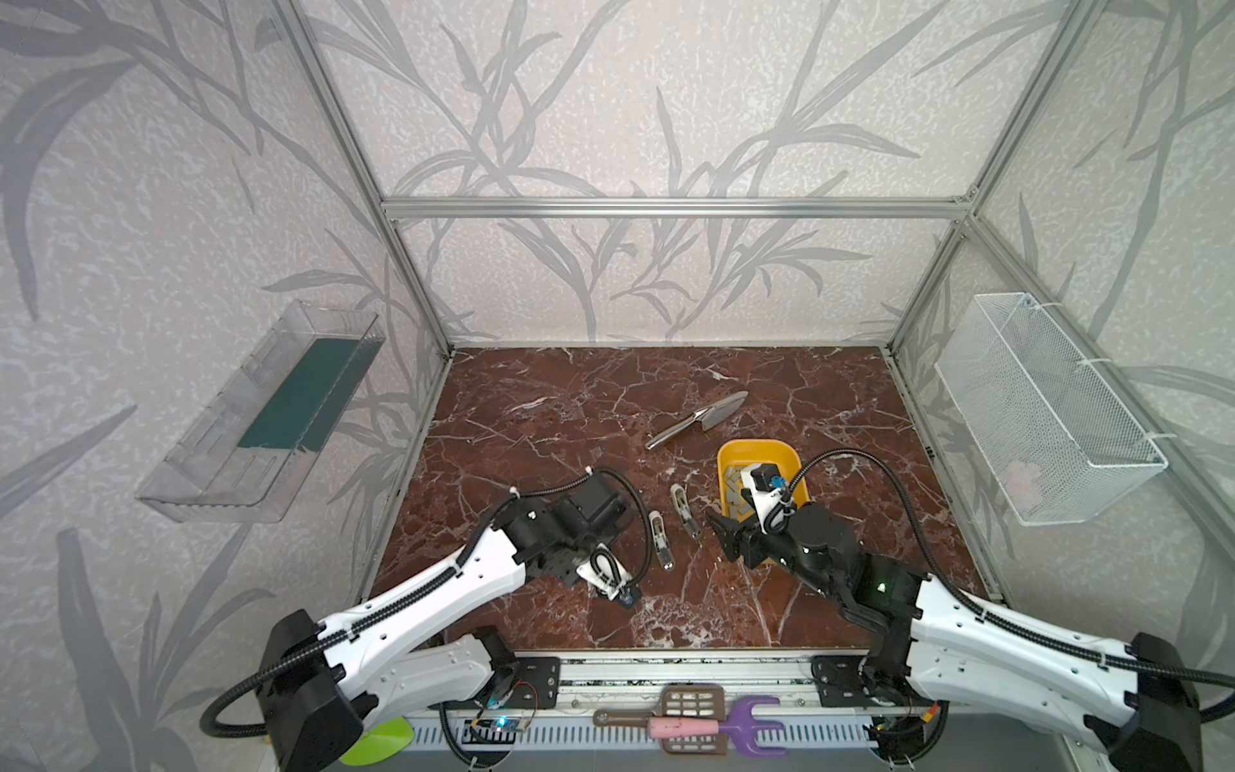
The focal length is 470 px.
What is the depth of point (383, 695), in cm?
48.1
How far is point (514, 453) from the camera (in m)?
1.037
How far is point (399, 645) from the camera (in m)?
0.440
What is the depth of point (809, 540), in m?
0.554
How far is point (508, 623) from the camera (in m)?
0.818
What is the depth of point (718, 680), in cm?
76.9
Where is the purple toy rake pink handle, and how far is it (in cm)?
(743, 724), 70.1 cm
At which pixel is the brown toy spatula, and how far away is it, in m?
(695, 701), 0.743 m
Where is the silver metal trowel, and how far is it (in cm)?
(711, 415), 108.6 cm
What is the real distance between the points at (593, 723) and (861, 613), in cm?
43.7
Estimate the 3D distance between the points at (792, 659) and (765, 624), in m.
0.065
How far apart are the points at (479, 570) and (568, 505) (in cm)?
13.5
